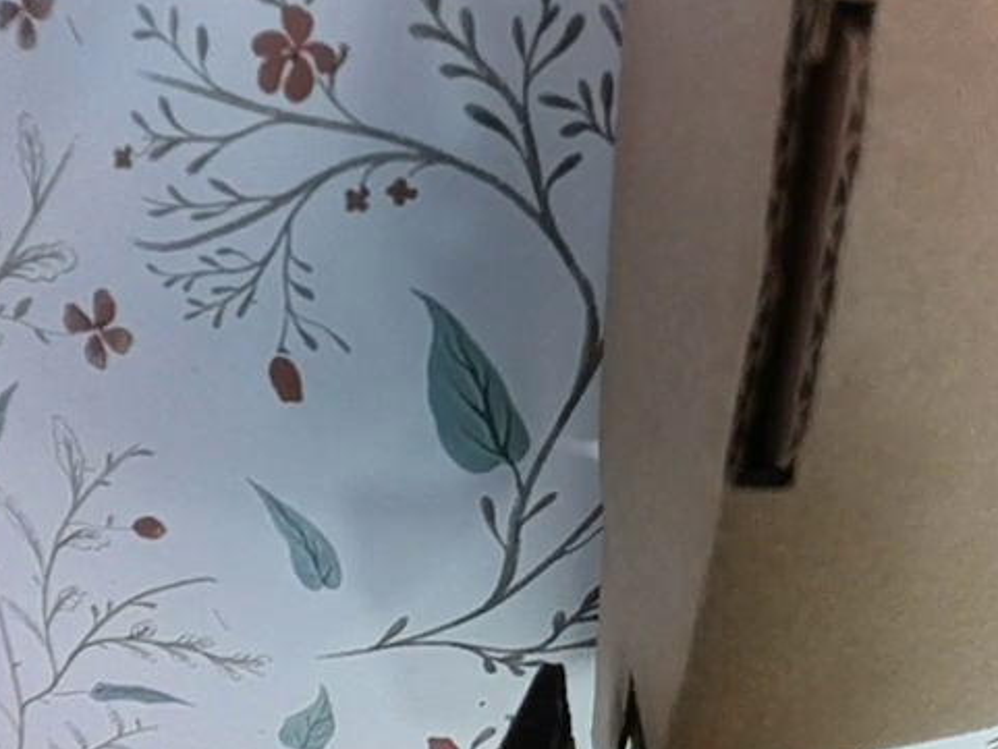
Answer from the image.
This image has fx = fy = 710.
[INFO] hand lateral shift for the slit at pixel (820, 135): 0.5 inches right
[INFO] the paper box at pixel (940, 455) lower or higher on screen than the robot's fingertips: higher
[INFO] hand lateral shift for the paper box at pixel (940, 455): 0.9 inches right
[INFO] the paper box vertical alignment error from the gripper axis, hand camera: 2.3 inches up
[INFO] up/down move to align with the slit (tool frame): 3.2 inches up
